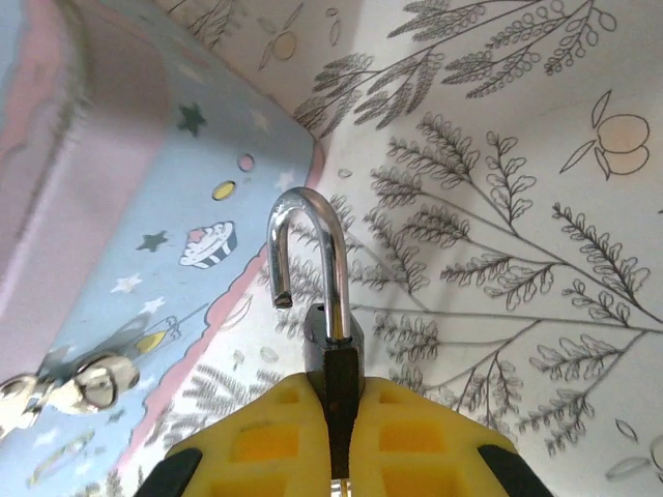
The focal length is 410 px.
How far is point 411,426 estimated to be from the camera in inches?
2.83

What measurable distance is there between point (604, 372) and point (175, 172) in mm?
102

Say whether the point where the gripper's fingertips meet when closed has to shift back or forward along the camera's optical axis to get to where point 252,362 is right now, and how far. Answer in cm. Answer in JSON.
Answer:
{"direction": "forward", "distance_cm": 4.5}

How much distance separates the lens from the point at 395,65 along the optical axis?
4.48 inches

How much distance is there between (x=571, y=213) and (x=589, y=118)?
0.022m

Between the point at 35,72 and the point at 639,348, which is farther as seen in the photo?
the point at 639,348

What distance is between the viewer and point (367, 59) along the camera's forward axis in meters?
0.118

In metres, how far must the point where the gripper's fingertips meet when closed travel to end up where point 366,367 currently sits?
0.026

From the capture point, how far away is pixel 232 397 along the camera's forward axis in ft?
0.469

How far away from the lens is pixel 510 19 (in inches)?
3.91

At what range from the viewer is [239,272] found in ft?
0.424

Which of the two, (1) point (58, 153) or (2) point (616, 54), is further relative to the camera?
(2) point (616, 54)

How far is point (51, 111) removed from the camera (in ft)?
0.205

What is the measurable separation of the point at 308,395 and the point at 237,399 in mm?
69

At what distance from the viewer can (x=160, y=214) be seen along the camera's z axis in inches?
3.36

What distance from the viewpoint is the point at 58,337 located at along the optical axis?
9.1 cm

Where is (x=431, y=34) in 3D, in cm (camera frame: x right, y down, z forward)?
(2.6, -5.8, 10.9)

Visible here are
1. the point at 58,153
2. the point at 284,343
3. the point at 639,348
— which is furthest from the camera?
the point at 284,343

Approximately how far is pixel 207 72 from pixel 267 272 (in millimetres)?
65

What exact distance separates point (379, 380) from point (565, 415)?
46 mm

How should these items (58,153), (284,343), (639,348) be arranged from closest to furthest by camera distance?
(58,153) < (639,348) < (284,343)

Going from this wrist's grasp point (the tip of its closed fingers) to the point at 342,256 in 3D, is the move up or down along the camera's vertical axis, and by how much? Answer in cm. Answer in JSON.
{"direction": "up", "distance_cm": 3.4}

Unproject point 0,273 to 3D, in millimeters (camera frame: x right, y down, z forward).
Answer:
(-60, 5, 71)

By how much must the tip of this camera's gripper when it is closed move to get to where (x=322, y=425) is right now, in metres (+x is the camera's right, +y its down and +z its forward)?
(-0.003, -0.004, -0.022)

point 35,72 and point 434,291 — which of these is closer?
point 35,72

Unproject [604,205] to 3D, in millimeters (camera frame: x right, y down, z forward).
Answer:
(61, -10, 90)

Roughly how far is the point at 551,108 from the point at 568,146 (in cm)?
1.0
